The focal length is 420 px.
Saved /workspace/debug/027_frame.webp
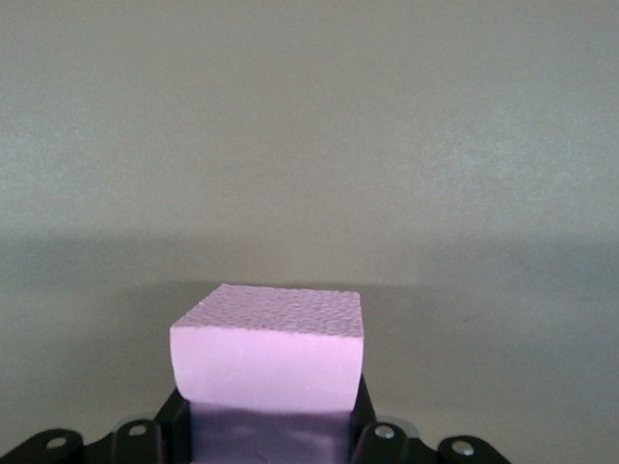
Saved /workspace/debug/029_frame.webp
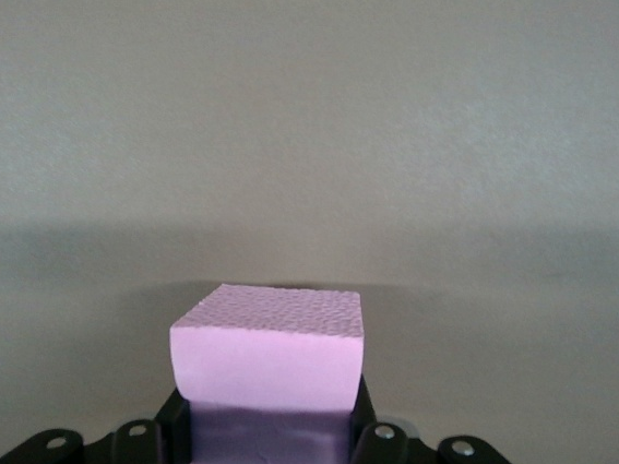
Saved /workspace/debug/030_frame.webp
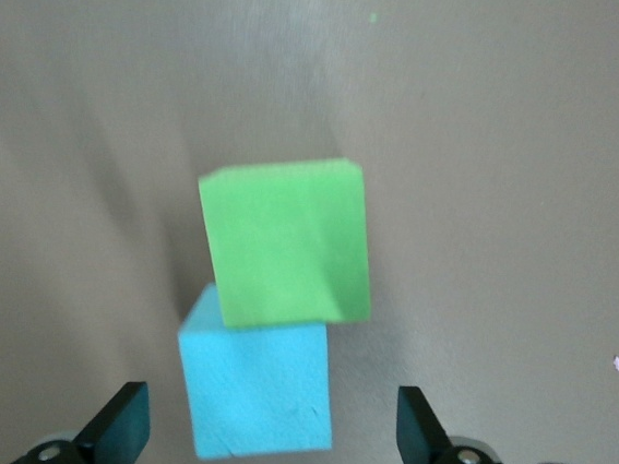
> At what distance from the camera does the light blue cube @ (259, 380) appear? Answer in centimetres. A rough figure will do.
17 cm.
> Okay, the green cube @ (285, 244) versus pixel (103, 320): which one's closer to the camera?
The green cube @ (285, 244).
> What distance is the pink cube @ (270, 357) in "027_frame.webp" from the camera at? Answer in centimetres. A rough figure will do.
12 cm.
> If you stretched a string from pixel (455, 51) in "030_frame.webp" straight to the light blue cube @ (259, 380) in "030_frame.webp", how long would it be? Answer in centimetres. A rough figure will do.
18 cm.
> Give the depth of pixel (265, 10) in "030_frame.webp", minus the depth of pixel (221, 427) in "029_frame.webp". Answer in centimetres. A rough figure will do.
7 cm.
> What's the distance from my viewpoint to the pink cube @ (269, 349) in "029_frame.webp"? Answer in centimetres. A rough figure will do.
12 cm.
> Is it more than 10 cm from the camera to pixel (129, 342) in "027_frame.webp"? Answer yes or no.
Yes.
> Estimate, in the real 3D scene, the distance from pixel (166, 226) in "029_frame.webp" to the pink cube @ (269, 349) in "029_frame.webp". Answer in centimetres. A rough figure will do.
12 cm.
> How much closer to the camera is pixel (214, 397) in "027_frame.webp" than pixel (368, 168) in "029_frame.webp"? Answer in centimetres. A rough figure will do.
9 cm.
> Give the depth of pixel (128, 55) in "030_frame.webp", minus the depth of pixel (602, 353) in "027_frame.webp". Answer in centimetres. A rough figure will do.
-4 cm.
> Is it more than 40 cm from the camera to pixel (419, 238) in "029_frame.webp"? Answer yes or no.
No.
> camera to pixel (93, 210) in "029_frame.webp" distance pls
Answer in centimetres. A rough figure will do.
22 cm.
